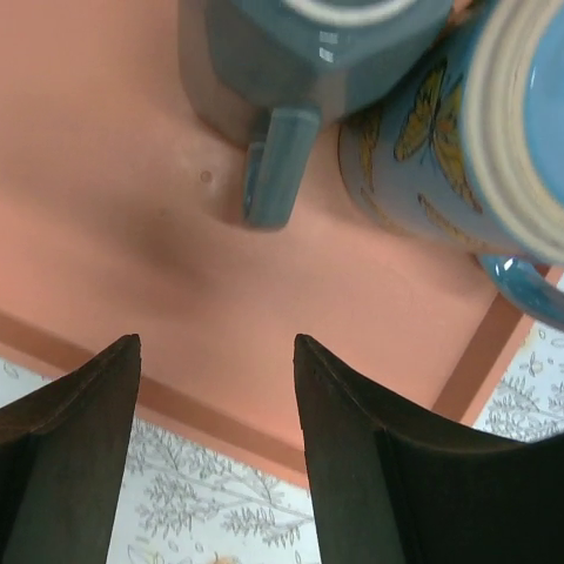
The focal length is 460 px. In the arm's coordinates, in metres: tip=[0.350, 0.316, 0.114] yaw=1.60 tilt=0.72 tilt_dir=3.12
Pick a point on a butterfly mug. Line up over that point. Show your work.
Butterfly mug: pixel (474, 158)
Going straight down, the gripper lands at: (212, 300)
Gap right in the image ≈ 0.063 m
Gap up in the image ≈ 0.055 m
Image right, in the arm's axes = (cos(yaw), sin(yaw)) = (cos(1.60), sin(1.60)) = (-0.029, 1.000)
Image up, in the arm's axes = (-sin(yaw), cos(yaw)) = (-1.000, -0.029)
Move = gap right × image right + gap up × image up = 0.063 × (-0.029, 1.000) + 0.055 × (-1.000, -0.029) = (-0.057, 0.061) m
Goal = tip + move = (0.350, 0.316) + (-0.057, 0.061) = (0.293, 0.377) m
Distance to move = √((-0.057)² + 0.061²) = 0.083 m
Lined up already (within 0.02 m)? 0.083 ≥ 0.02, so no
